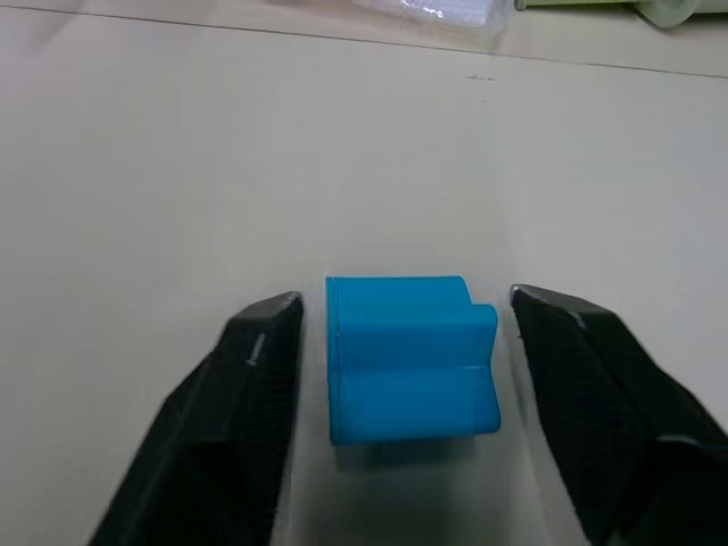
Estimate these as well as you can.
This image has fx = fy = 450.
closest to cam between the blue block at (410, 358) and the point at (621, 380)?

The point at (621, 380), it seems.

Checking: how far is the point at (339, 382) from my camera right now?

Close to 8.2 centimeters.

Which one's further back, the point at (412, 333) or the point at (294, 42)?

The point at (294, 42) is the farther one.

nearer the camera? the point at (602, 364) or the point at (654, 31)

The nearer one is the point at (602, 364).

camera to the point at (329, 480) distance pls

8.5 centimeters from the camera.

